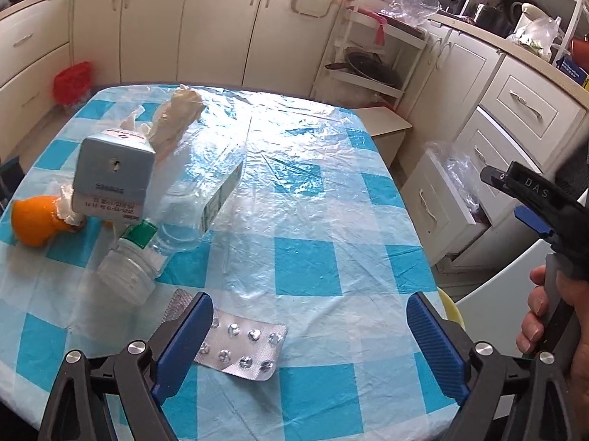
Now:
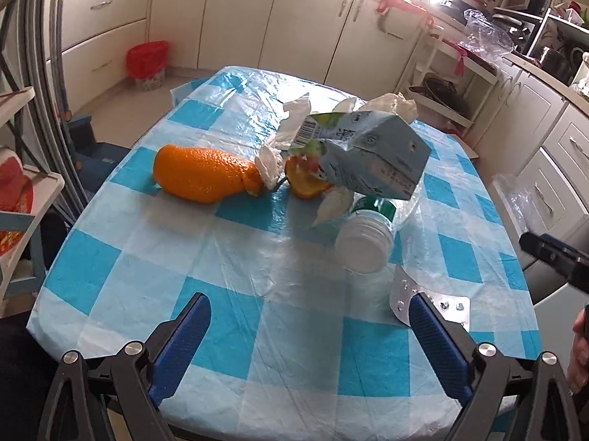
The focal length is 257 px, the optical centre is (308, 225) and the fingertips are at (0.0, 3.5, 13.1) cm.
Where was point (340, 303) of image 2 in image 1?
[123, 334]
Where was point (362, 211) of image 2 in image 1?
[119, 240]
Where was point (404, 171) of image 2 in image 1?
[112, 195]
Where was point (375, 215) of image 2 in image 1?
[122, 243]
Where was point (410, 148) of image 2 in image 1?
[112, 167]
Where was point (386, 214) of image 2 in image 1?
[139, 238]
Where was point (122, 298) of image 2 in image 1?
out of view
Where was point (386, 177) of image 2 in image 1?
[94, 208]
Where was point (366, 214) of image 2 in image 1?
[118, 242]
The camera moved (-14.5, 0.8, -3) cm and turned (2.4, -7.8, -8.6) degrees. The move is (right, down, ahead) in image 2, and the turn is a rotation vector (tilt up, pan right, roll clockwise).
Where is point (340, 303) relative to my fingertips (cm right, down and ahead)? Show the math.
Same point in image 1: (123, 334)
Lens distortion: too large to triangulate
Depth: about 17.8 cm
Right of the camera: about 2.3 cm
Down from the camera: about 5.7 cm
From the fingertips = (right, down, depth) - fingertips = (2.3, 5.7, 17.8) - (0.0, 3.5, 13.1) = (2.3, 2.2, 4.7) cm
Between the fingers? no
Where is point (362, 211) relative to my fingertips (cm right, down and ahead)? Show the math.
Same point in image 1: (119, 240)
Lens distortion: too large to triangulate
Depth: about 18.1 cm
Right of the camera = (x - centre x) * depth / focal length = (362 - 308) * 18.1 / 257 = 3.8 cm
Down from the camera = (y - centre y) * depth / focal length = (211 - 225) * 18.1 / 257 = -1.0 cm
From the fingertips = (right, down, depth) - fingertips = (3.8, -1.0, 18.1) - (0.0, 3.5, 13.1) = (3.8, -4.5, 5.0) cm
Between the fingers? no
